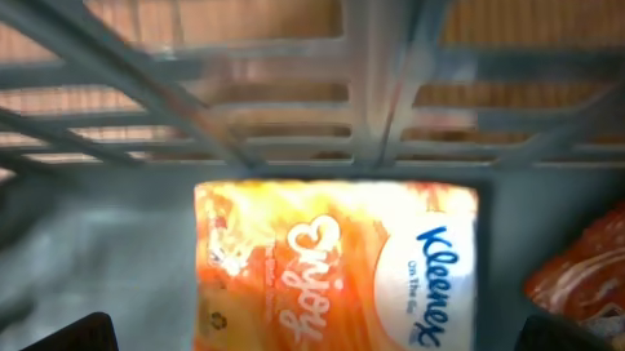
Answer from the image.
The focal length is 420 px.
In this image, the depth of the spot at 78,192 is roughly 5.5 inches.
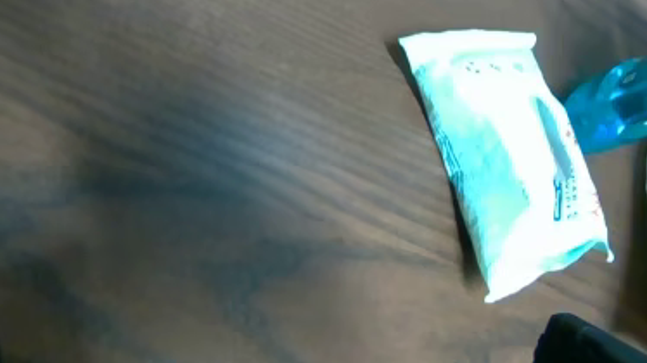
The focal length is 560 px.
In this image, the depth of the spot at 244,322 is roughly 8.1 inches.
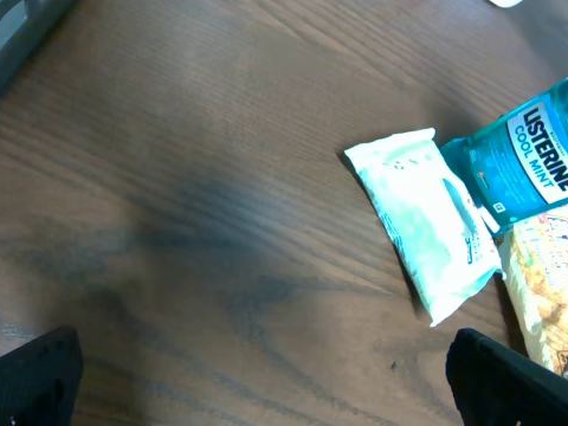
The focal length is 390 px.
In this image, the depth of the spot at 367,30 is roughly 13.1 inches.
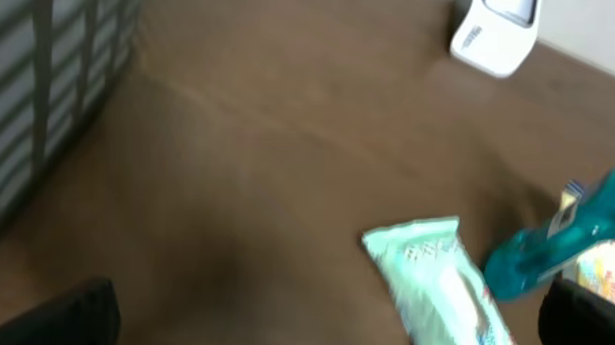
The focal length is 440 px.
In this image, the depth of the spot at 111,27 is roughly 9.3 inches.
